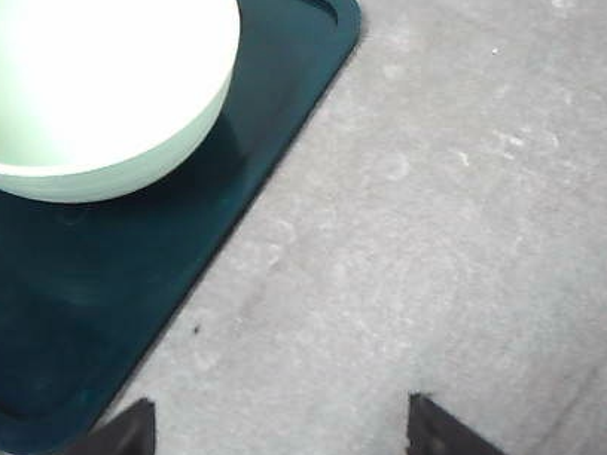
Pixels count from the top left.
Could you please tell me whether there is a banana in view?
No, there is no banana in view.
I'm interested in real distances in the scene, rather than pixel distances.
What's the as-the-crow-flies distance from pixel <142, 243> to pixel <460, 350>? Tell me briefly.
Somewhere around 5.4 in.
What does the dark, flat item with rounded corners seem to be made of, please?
It seems to be made of plastic.
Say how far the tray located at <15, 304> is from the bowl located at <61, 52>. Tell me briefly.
About 4.8 in.
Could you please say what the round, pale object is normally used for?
Holding or serving food
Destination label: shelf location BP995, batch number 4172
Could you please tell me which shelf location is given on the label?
The shelf location given is BP995.
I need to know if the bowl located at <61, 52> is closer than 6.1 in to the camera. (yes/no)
No
